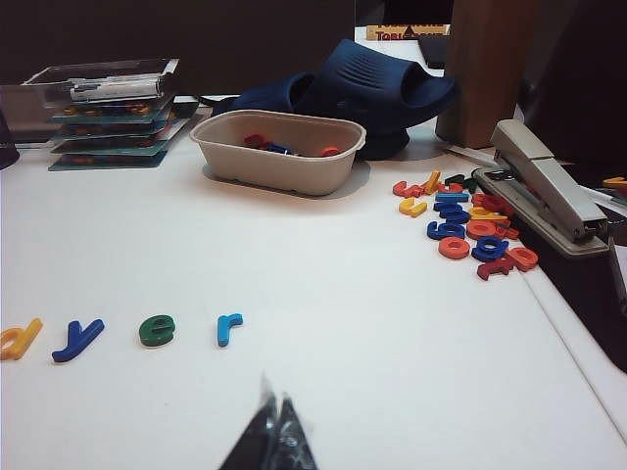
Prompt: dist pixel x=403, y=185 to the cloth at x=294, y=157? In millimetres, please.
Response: Not in view

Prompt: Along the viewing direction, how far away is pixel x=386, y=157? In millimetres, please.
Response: 535

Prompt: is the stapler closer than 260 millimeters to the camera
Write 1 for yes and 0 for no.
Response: 0

